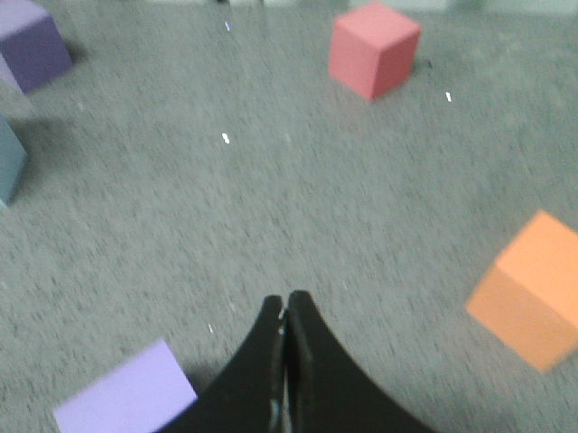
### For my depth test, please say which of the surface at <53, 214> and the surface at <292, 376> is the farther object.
the surface at <53, 214>

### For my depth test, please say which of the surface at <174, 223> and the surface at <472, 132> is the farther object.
the surface at <472, 132>

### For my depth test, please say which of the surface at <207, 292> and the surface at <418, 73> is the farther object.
the surface at <418, 73>

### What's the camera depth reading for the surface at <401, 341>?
12.0 in

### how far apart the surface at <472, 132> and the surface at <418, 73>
3.9 in

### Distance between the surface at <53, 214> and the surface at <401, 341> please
11.3 in

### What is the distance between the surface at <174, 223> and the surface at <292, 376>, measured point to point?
11.0 in

